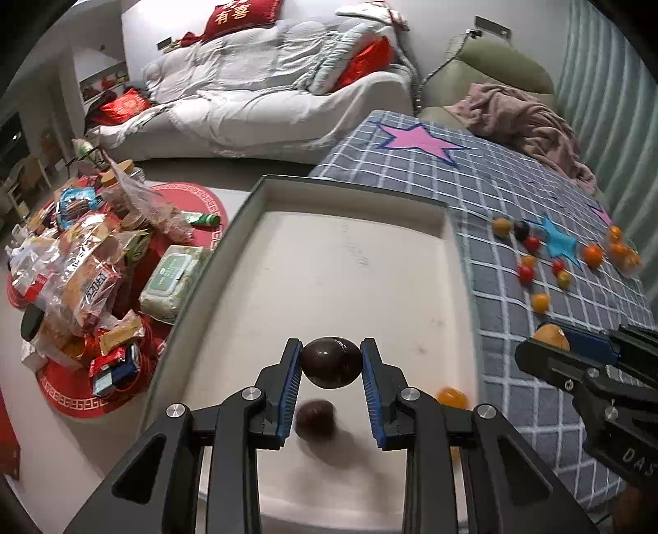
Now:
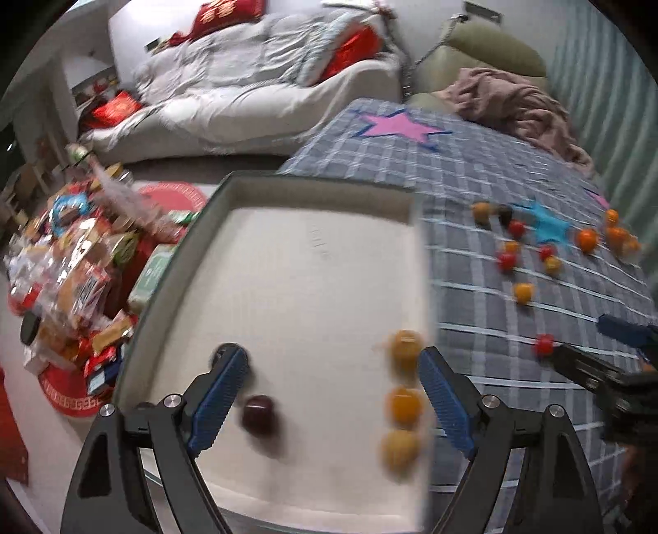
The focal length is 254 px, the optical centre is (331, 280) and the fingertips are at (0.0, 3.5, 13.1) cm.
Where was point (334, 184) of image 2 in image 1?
[369, 193]
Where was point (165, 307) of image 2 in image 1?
[203, 306]
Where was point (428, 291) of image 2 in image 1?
[469, 299]
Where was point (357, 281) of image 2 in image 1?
[397, 287]
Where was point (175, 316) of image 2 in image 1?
[211, 316]
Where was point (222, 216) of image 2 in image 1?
[256, 219]
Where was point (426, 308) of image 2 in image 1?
[469, 315]
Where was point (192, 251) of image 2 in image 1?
[228, 251]
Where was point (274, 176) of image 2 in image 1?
[307, 182]
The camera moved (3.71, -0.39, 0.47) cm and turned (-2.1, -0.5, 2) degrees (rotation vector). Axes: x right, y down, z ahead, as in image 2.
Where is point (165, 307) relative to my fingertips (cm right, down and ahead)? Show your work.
In image 1: (203, 306)
Lens distortion: too large to triangulate
Depth by eye ≈ 17.5 cm
Right of the camera ≈ -13.6 cm
Down from the camera ≈ 2.2 cm
From the fingertips = (right, down, depth) − fingertips = (-13.6, 2.2, 17.5) − (0.0, 3.5, 13.1) = (-13.6, -1.3, 4.4) cm
Between the fingers? no
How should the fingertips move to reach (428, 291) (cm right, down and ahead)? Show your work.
In image 1: (469, 299)
Lens distortion: too large to triangulate
Depth by eye ≈ 18.4 cm
Right of the camera ≈ 7.4 cm
Down from the camera ≈ 0.8 cm
From the fingertips = (right, down, depth) − fingertips = (7.4, 0.8, 18.4) − (0.0, 3.5, 13.1) = (7.4, -2.7, 5.3) cm
Between the fingers? no
